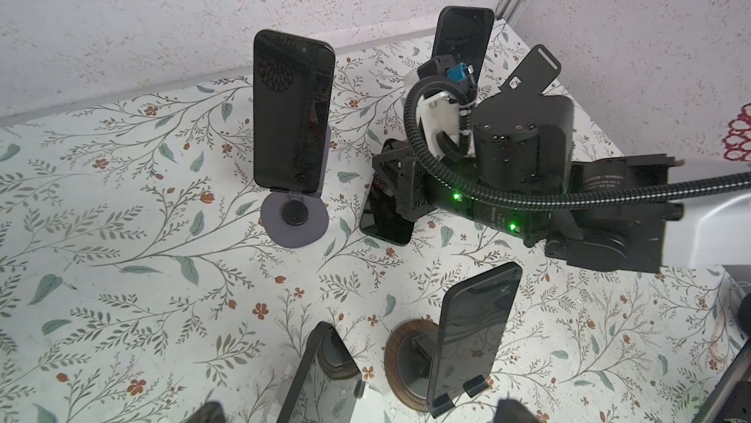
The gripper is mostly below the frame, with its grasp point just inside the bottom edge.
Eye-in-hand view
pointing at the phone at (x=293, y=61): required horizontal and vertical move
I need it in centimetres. left by 6.0, up by 8.1
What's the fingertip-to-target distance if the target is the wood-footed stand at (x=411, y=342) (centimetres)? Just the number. 30.3
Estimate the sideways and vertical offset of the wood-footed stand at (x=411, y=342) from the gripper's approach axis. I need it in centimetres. right by 5.7, down by 19.4
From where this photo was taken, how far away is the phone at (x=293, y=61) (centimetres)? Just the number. 29.4
